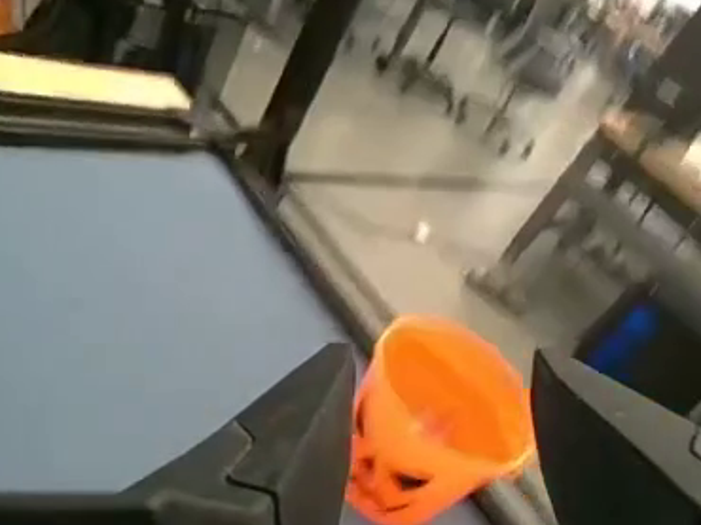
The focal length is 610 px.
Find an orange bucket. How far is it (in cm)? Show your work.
Position in the image: (427, 364)
Edges: (436, 514), (453, 325)
Apparent span = √((453 − 436)² + (514 − 325)²) = 190 px
Actual span ≈ 15.9 cm
Depth = focal length × actual span ÷ apparent span = 610 × 15.9 ÷ 190 = 51.0 cm
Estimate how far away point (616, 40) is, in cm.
380.3
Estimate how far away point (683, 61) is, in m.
2.902
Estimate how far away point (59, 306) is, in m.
0.498
